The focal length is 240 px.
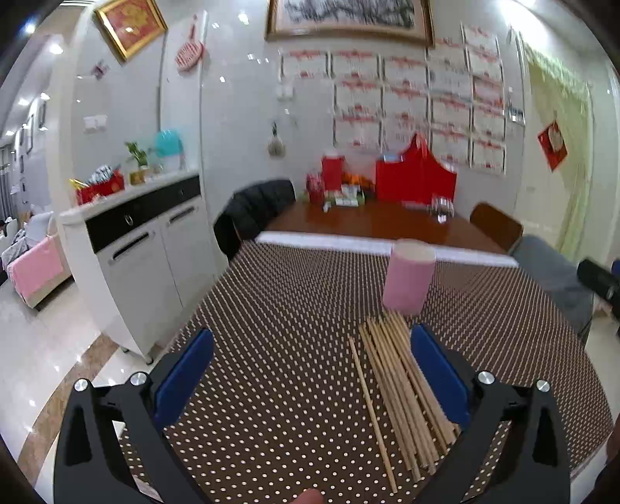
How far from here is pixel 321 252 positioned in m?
0.583

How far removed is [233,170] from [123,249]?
0.794 metres

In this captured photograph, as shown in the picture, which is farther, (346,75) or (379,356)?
(346,75)

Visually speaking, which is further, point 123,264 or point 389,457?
point 123,264

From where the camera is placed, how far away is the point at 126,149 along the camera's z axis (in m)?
0.892

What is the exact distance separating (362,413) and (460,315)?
26.8cm

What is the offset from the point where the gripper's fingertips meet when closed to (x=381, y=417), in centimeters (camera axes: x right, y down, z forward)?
(7.9, 14.3, 8.8)

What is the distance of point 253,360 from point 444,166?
113.0 cm

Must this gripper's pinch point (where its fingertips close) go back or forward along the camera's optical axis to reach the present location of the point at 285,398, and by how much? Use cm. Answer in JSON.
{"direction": "forward", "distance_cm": 11.2}

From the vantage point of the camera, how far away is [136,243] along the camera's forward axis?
0.891 m

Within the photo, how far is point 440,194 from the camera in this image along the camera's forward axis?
1.016m

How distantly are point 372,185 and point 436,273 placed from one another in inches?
29.99

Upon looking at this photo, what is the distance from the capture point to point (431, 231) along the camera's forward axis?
750 millimetres

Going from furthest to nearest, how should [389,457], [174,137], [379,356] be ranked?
[174,137] → [379,356] → [389,457]

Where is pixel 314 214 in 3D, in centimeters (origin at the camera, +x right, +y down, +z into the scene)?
(0.9, -16.4, 86.4)

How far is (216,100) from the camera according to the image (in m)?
1.120

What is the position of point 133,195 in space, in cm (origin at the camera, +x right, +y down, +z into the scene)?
(-81.3, -29.1, 83.4)

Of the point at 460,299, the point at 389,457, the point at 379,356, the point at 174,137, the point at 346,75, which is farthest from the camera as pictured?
the point at 174,137

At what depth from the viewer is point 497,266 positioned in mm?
525

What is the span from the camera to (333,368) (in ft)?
0.944

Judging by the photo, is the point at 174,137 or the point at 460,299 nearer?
the point at 460,299

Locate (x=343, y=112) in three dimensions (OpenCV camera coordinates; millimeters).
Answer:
(169, -779, 1084)

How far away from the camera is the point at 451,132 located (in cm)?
101.4

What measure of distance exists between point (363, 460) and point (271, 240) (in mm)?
552

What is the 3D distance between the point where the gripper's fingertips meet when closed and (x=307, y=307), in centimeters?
27.0

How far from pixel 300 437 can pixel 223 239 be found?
0.712 metres

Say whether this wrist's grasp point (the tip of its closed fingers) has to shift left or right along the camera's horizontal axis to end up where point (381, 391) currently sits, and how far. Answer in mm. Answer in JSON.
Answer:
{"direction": "right", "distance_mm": 85}
